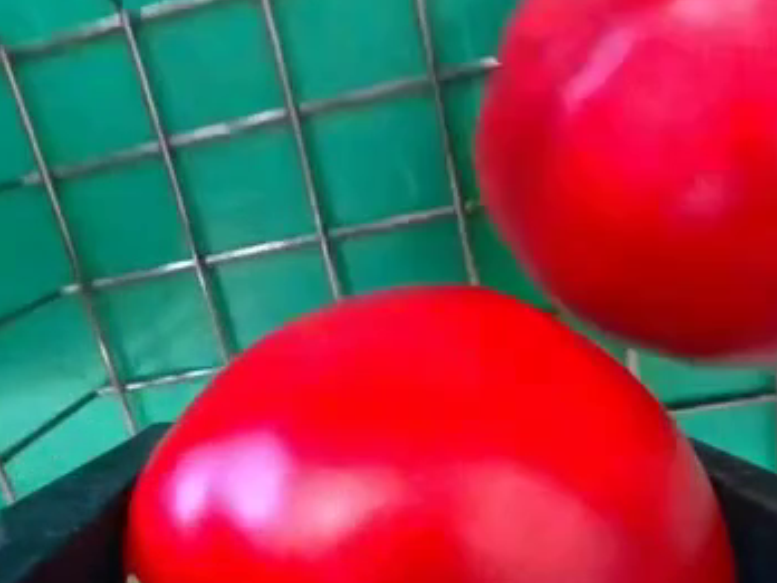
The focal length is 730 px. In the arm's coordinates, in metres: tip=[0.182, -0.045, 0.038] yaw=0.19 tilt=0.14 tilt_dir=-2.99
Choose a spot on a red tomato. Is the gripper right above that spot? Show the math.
Red tomato: at (429, 512)
Spot straight below the gripper: (410, 454)
Offset right in the picture ~ 0.004 m
Offset up in the picture ~ 0.019 m (measured parallel to the ground, though from here the point appears below the landing spot)
Picture right, in the arm's axes = (cos(yaw), sin(yaw)) = (cos(0.19), sin(0.19)) = (0.982, 0.189)
Picture up, in the arm's axes = (-sin(yaw), cos(yaw)) = (-0.189, 0.982)
Move = offset right * picture right + offset up * picture up = 0.004 * (0.982, 0.189) + 0.019 * (-0.189, 0.982) = (0.000, 0.019) m
Target = tip + move = (0.182, -0.045) + (0.000, 0.019) = (0.182, -0.026) m
Distance to move = sqrt(0.000**2 + 0.019**2) = 0.019 m
Lined up (within 0.02 m)? 0.019 < 0.02, so yes
